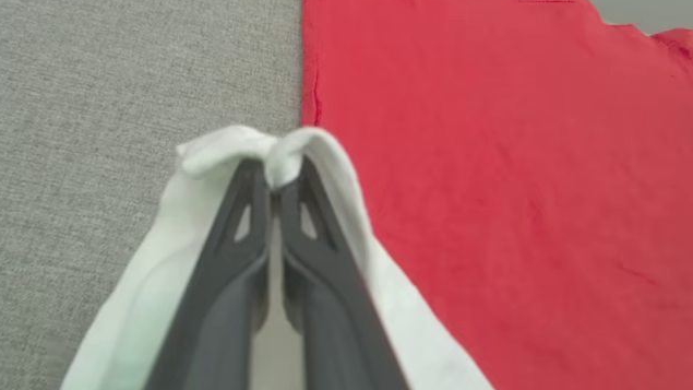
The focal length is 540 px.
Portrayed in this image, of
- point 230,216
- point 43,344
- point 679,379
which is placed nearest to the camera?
point 230,216

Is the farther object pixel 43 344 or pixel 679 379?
pixel 679 379

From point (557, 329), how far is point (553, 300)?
1.2 cm

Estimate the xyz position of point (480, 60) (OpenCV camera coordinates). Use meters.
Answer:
(0.075, -0.076, 0.309)

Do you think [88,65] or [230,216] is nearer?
[230,216]

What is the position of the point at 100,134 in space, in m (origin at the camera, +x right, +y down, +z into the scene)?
(-0.092, -0.022, 0.188)

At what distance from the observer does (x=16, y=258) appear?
154mm

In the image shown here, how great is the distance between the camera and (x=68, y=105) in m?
0.19

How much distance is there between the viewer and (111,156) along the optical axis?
18.5cm

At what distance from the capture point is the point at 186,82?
218mm

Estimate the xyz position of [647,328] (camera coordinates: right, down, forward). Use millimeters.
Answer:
(117, 51, 235)

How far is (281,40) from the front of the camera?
0.26 metres

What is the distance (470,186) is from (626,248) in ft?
0.24

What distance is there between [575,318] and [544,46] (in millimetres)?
190

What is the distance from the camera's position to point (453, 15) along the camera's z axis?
333 mm

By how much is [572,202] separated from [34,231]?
0.23 m

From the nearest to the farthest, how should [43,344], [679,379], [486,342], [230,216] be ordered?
[230,216] < [43,344] < [486,342] < [679,379]

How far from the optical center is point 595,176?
11.01 inches

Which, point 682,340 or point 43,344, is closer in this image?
point 43,344

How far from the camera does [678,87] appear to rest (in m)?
0.38

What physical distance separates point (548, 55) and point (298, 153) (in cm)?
28.7

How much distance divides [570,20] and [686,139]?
110 mm

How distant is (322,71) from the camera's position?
9.83 inches
